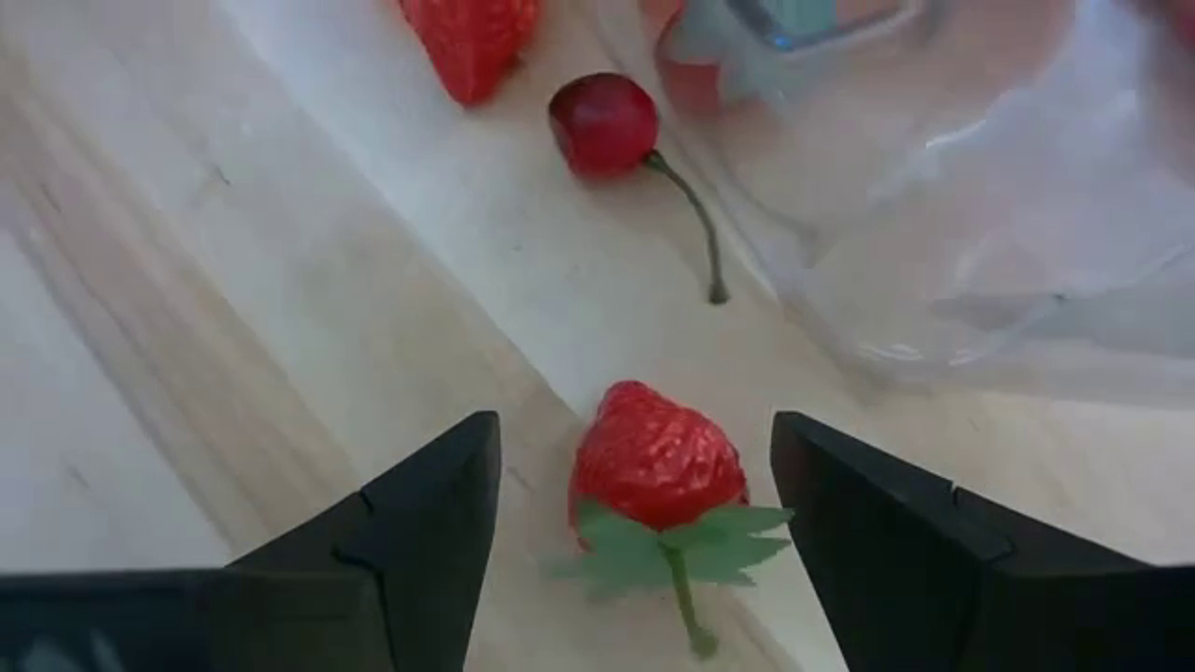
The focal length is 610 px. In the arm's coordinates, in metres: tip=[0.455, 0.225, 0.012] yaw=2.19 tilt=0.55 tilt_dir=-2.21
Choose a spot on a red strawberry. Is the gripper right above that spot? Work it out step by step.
Red strawberry: at (654, 460)
Where the gripper would land: (655, 436)
Gap right in the picture: about 0.001 m
Gap up in the picture: about -0.004 m
Picture right, in the arm's axes = (cos(yaw), sin(yaw)) = (cos(2.19), sin(2.19)) = (-0.580, 0.814)
Picture up, in the arm's axes = (-sin(yaw), cos(yaw)) = (-0.814, -0.580)
Move = gap right * picture right + gap up * picture up = 0.001 * (-0.580, 0.814) + (-0.004) * (-0.814, -0.580) = (0.003, 0.003) m
Goal = tip + move = (0.455, 0.225) + (0.003, 0.003) = (0.458, 0.228) m
Distance to move = sqrt(0.003^2 + 0.003^2) = 0.004 m
Lined up (within 0.02 m)? 0.004 < 0.02, so yes
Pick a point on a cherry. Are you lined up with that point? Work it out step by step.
Cherry: at (602, 124)
Where the gripper would land: (655, 436)
Gap right in the picture: about -0.009 m
Gap up in the picture: about 0.059 m
Picture right, in the arm's axes = (cos(yaw), sin(yaw)) = (cos(2.19), sin(2.19)) = (-0.580, 0.814)
Picture up, in the arm's axes = (-sin(yaw), cos(yaw)) = (-0.814, -0.580)
Move = gap right * picture right + gap up * picture up = -0.009 * (-0.580, 0.814) + 0.059 * (-0.814, -0.580) = (-0.043, -0.042) m
Goal = tip + move = (0.455, 0.225) + (-0.043, -0.042) = (0.412, 0.183) m
Distance to move = sqrt((-0.043)^2 + (-0.042)^2) = 0.060 m
Lined up (within 0.02 m)? 0.060 >= 0.02, so no
